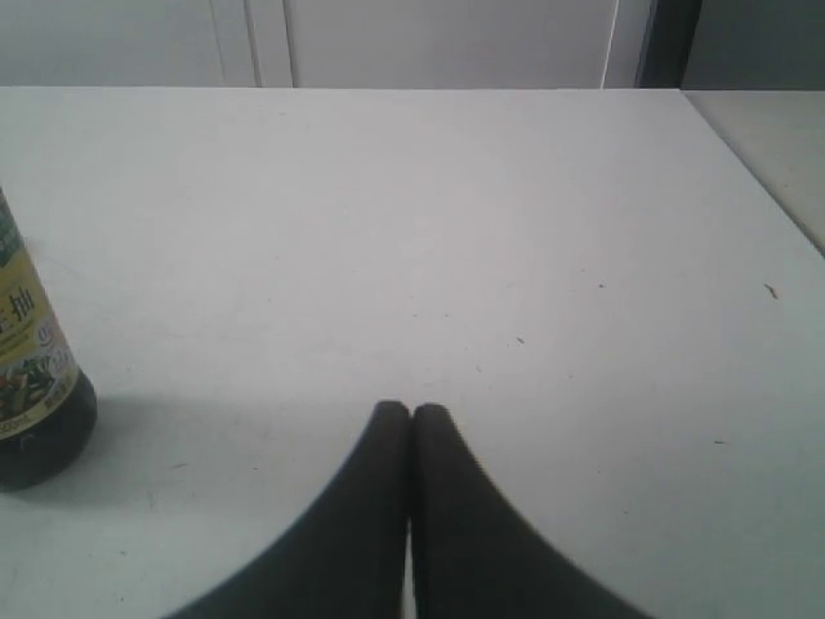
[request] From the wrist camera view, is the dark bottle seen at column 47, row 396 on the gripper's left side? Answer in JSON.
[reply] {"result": true}
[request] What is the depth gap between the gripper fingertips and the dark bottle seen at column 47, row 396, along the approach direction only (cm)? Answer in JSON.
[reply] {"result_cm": 14.2}
